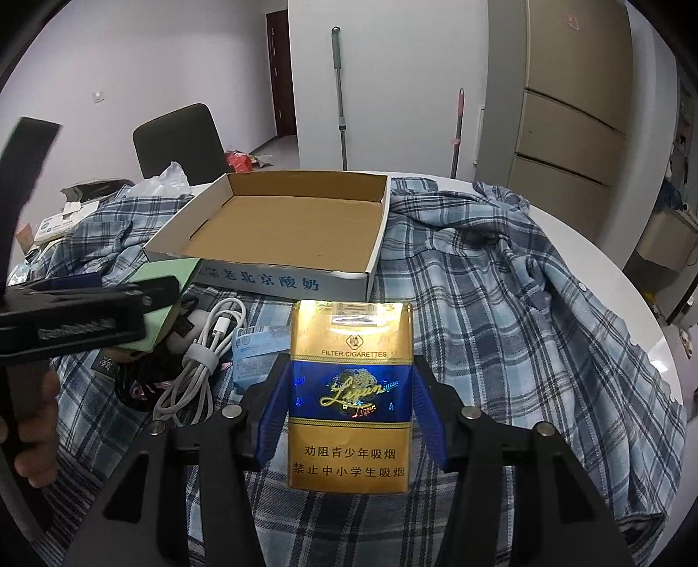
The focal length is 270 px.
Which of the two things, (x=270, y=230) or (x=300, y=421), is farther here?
(x=270, y=230)

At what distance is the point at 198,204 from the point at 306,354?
0.295 metres

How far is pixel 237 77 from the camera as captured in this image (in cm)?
219.4

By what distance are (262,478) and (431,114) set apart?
4.629ft

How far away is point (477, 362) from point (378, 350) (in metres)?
0.106

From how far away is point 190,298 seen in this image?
220 millimetres

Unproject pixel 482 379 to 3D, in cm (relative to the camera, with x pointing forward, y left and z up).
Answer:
(16.1, -9.3, -6.1)

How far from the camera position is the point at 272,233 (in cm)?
29.1

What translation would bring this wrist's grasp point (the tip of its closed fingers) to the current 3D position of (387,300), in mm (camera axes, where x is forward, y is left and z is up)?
(93, -33, 29)

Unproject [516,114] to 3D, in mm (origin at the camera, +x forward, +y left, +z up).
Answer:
(646, -592, 619)

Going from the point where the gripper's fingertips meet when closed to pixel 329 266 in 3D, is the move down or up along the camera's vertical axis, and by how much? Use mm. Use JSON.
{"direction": "up", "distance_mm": 60}

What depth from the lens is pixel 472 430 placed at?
0.064 metres

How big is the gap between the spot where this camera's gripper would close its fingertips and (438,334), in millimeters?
84

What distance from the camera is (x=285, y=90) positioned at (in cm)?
303.0

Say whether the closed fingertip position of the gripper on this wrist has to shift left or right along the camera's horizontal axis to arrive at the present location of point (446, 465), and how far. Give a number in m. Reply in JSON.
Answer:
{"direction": "right", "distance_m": 0.027}

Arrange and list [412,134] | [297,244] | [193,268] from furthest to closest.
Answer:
[412,134] > [297,244] > [193,268]

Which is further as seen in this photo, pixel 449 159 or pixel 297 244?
pixel 449 159

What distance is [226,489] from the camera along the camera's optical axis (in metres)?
0.044

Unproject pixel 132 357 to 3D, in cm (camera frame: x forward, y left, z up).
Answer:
(13.8, 15.0, -4.6)

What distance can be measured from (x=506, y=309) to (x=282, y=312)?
192 millimetres

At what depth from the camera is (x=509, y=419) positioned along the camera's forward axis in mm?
138

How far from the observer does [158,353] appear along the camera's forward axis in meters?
0.159

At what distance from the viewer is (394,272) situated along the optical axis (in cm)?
24.7

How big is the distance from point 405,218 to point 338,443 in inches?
10.68

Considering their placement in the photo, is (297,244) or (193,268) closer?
(193,268)

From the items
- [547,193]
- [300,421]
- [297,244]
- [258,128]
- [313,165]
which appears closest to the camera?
[300,421]

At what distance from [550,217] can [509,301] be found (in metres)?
0.274
